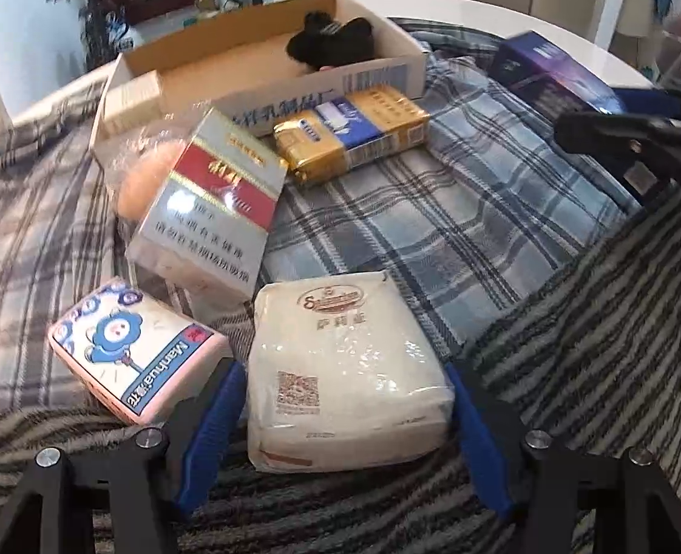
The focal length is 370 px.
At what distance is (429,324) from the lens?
16.0cm

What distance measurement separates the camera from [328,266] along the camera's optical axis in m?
0.179

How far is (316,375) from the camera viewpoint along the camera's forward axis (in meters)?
0.107

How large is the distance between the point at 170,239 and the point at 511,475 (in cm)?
13.4

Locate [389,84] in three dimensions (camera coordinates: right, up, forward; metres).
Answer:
(0.034, 0.134, 0.234)

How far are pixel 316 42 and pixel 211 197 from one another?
0.606ft

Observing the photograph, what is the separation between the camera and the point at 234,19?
300mm

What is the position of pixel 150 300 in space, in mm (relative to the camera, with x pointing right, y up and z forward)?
(-82, -11, 146)

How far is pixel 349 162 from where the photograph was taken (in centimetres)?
20.5

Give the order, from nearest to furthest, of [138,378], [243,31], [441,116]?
[138,378]
[441,116]
[243,31]

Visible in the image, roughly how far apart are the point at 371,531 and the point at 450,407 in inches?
1.72

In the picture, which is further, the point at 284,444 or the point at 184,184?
the point at 184,184

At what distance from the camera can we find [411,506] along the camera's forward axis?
91 millimetres

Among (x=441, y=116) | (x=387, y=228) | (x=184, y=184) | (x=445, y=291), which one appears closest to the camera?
(x=184, y=184)

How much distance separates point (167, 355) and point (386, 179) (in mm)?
153

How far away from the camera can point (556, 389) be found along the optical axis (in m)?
0.115

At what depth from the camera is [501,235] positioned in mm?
178

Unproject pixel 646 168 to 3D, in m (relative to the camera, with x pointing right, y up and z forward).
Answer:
(0.126, 0.044, 0.110)

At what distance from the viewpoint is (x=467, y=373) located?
0.337 ft

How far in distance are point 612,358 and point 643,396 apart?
0.073 feet

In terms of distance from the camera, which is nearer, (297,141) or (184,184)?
(184,184)

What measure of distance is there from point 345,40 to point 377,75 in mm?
61

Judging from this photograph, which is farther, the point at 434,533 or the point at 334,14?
the point at 334,14
